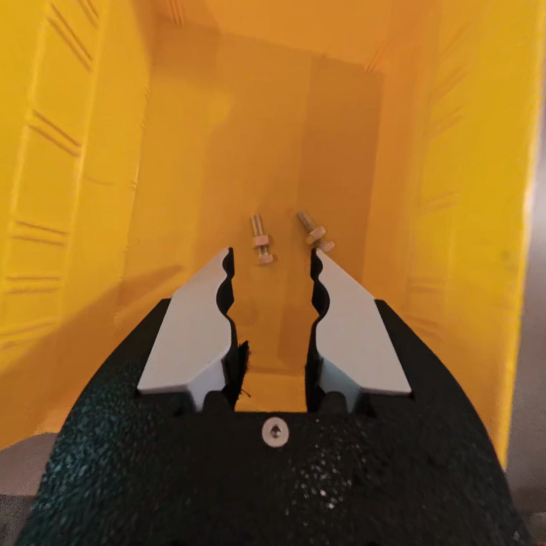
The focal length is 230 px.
Which one is more distant from the lens: the yellow bin @ 88,177 or the point at 508,365?
A) the point at 508,365
B) the yellow bin @ 88,177
Answer: B
Given the point at 545,4 and the point at 65,410, return the one closer to the camera.
A) the point at 545,4
B) the point at 65,410
Answer: A
The point at 272,40 or the point at 66,330, farther from camera?
A) the point at 66,330
B) the point at 272,40
Answer: B
Give me the range from the camera to the point at 440,269.
A) 124 mm
B) 63 mm
Answer: A
What's the straight distance from the yellow bin @ 88,177 over to the point at 266,89?
A) 278 mm
B) 531 mm
C) 146 mm
Answer: C
What is the distance between the camera and the point at 266,89?
A) 113 mm
B) 294 mm
C) 70 mm
D) 182 mm
Answer: D
